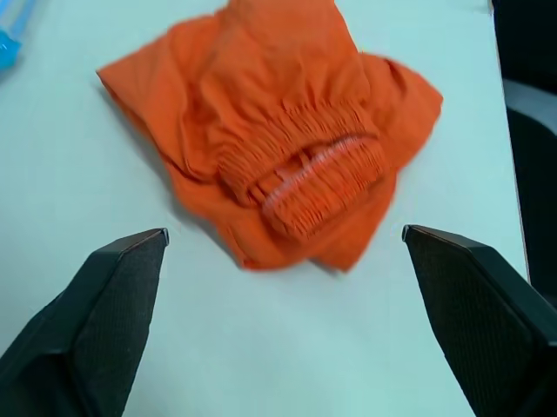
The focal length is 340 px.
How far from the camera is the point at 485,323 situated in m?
0.067

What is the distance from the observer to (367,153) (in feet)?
0.680

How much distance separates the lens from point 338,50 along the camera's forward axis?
23.1cm

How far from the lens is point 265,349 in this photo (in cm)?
19.1

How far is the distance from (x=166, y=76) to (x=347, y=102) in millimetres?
117

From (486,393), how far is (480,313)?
0.052 ft

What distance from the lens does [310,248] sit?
0.662 feet

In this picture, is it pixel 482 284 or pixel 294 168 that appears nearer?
pixel 482 284

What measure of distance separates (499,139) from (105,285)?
0.321 m

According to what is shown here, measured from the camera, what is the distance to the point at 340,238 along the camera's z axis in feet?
0.679

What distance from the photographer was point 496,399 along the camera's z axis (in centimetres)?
6.4

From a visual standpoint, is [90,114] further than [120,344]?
Yes

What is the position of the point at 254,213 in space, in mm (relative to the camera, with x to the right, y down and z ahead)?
(-12, 3, 205)

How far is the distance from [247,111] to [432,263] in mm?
151

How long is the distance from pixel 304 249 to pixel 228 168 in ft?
0.213

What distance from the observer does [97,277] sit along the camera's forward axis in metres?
0.067

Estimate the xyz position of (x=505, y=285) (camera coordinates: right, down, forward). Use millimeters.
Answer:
(44, 15, 64)

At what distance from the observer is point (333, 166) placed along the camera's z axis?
0.200 m

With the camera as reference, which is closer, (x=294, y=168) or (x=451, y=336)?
(x=451, y=336)

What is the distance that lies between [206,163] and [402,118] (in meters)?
0.136

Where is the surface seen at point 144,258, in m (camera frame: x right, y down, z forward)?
(-0.033, 0.013, 0.087)
